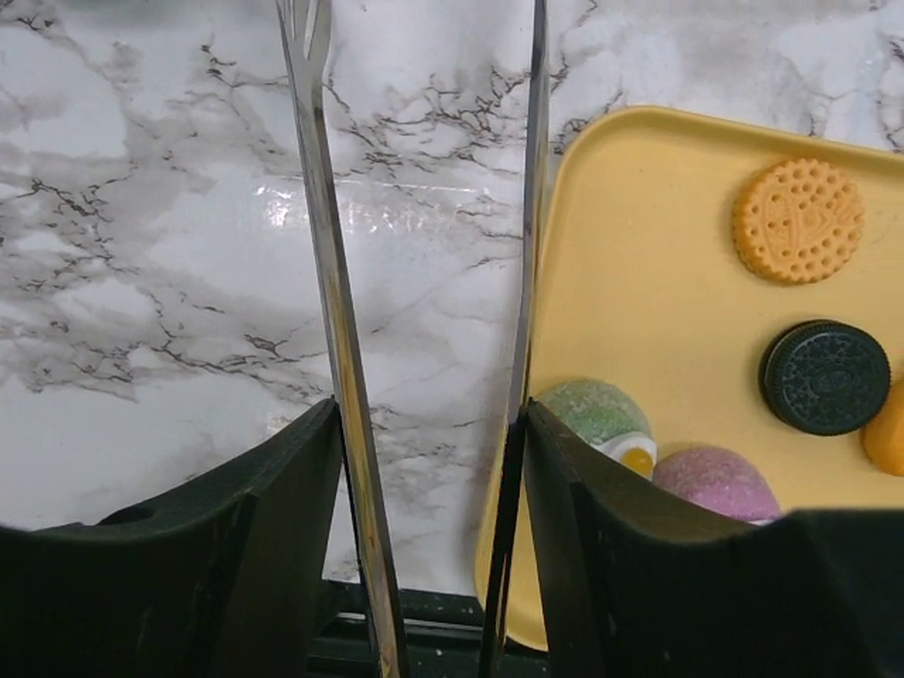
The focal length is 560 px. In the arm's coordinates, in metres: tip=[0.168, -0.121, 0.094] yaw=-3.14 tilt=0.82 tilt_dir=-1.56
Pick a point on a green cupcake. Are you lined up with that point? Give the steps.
Green cupcake: pixel (598, 410)
Going straight down, the gripper lands at: (442, 379)
Error right in the picture ~ 0.058 m
Error up in the picture ~ -0.008 m
Picture right, in the arm's axes = (cos(yaw), sin(yaw)) = (cos(-3.14), sin(-3.14)) = (-1.000, -0.002)
Picture up, in the arm's axes = (-sin(yaw), cos(yaw)) = (0.002, -1.000)
Move = error right * picture right + error up * picture up = 0.058 * (-1.000, -0.002) + (-0.008) * (0.002, -1.000) = (-0.058, 0.008) m
Target = tip + move = (0.168, -0.121) + (-0.058, 0.008) = (0.110, -0.113) m
Distance to move = sqrt((-0.058)**2 + 0.008**2) = 0.059 m
Lined up (within 0.02 m)? 0.059 >= 0.02, so no
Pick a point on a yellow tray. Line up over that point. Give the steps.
Yellow tray: pixel (651, 307)
Going straight down, the gripper lands at: (442, 379)
Error right in the picture ~ 0.085 m
Error up in the picture ~ 0.030 m
Picture right, in the arm's axes = (cos(yaw), sin(yaw)) = (cos(-3.14), sin(-3.14)) = (-1.000, -0.002)
Picture up, in the arm's axes = (-sin(yaw), cos(yaw)) = (0.002, -1.000)
Move = error right * picture right + error up * picture up = 0.085 * (-1.000, -0.002) + 0.030 * (0.002, -1.000) = (-0.085, -0.030) m
Target = tip + move = (0.168, -0.121) + (-0.085, -0.030) = (0.083, -0.151) m
Distance to move = sqrt((-0.085)**2 + (-0.030)**2) = 0.090 m
Lined up already (within 0.02 m)? 0.090 >= 0.02, so no
